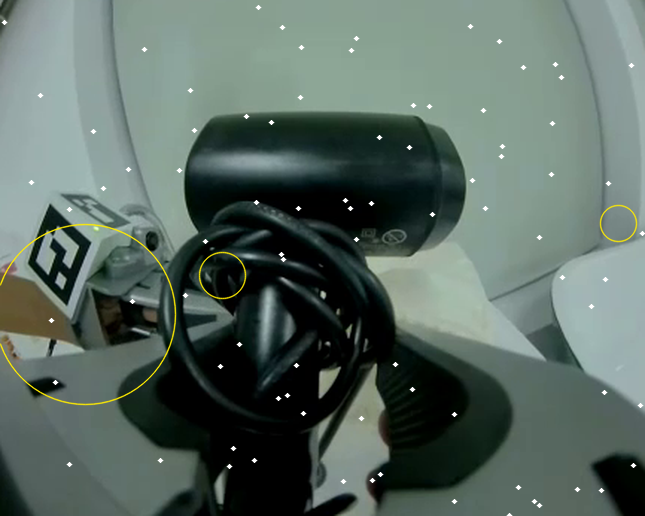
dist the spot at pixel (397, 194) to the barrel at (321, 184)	3.8 cm
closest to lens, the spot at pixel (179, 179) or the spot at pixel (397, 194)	the spot at pixel (397, 194)
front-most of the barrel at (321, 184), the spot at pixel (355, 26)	the barrel at (321, 184)
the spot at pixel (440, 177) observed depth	10.3 cm
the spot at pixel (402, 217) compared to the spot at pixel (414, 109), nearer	the spot at pixel (402, 217)
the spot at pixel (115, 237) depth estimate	14.2 cm
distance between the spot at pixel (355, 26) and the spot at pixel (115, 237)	64.7 cm
